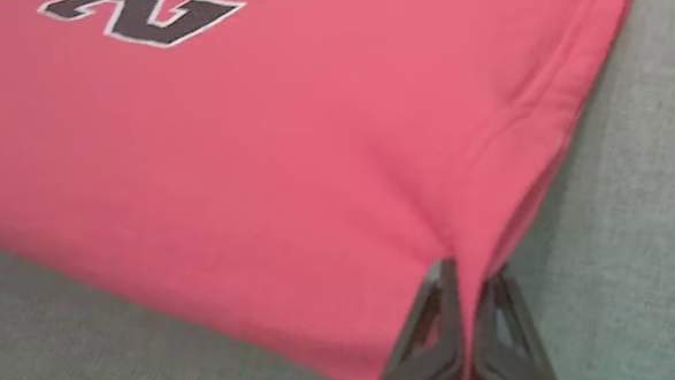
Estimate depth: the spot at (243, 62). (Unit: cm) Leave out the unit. 22.2
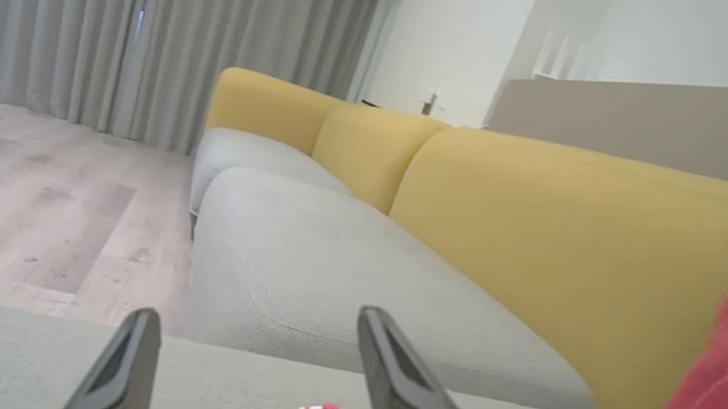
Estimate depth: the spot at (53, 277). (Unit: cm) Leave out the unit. 112.4
